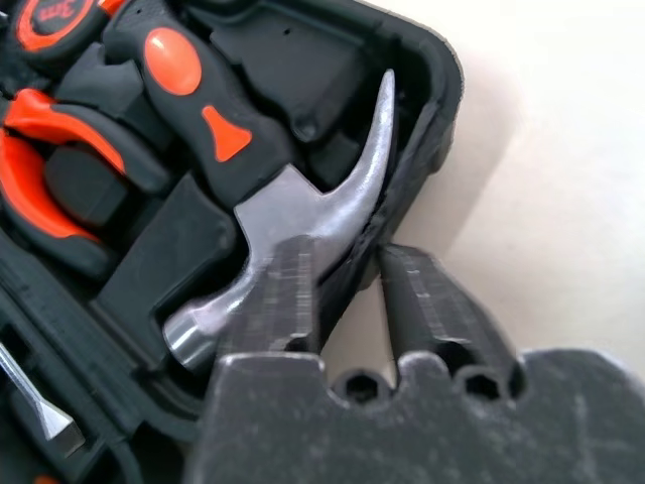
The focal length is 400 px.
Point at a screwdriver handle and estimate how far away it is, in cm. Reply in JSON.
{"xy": [240, 146], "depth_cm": 11.9}
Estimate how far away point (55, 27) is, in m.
0.168
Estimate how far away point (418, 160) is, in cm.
10.7
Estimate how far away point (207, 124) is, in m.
0.127
